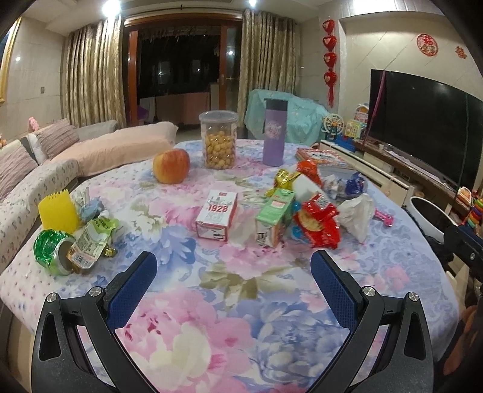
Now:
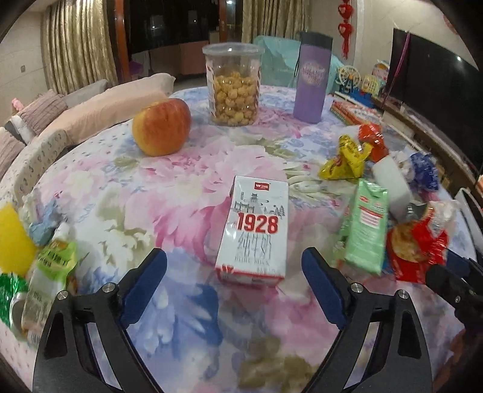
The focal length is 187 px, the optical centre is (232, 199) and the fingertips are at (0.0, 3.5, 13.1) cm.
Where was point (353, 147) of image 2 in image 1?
[285, 175]
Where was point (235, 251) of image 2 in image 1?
[205, 217]
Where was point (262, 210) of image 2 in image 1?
[221, 203]
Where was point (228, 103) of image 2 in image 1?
[214, 154]
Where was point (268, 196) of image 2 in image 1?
[225, 198]
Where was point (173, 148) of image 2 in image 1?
[178, 179]
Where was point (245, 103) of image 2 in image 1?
[226, 154]
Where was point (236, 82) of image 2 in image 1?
[220, 139]
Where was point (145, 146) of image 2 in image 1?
[161, 176]
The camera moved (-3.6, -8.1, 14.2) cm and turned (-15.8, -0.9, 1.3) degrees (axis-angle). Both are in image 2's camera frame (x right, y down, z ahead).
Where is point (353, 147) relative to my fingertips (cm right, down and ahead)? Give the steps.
In image 1: (285, 175)
Lens distortion: too large to triangulate
Depth by eye ≈ 18.0 cm
Right of the camera ≈ 14.2 cm
Down from the camera ≈ -6.0 cm
From the fingertips = (right, down, depth) − fingertips = (14.2, -6.0, 18.0) − (0.0, 3.5, 13.1) = (14.2, -9.5, 4.9) cm
Between the fingers? no
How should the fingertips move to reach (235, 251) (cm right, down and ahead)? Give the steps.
In image 1: (205, 217)
Lens distortion: small
With the camera's turn undone = (205, 217) rotated by (15.8, 0.9, -1.3) degrees = (208, 166)
Shift in y = 166 − 251 = -85 px
Pixels from centre = 166 − 199 = -33 px
Depth = (focal length × move down − pixels from centre × move ahead) ÷ shift = (187 × (-8.1) − (-33) × 14.2) ÷ (-85) = (-1514.7 − (-468.6)) ÷ (-85) = -1046.1 ÷ (-85) = 12.3 cm
Right of the camera = (x − centre x) × depth ÷ focal length = (235 − 232) × 12.3 ÷ 187 = 0.2 cm
Down from the camera = (y − centre y) × depth ÷ focal length = (251 − 199) × 12.3 ÷ 187 = 3.4 cm
From the fingertips = (right, down, depth) − fingertips = (0.2, 3.4, 12.3) − (0.0, 3.5, 13.1) = (0.2, -0.1, -0.8) cm
Between the fingers? yes
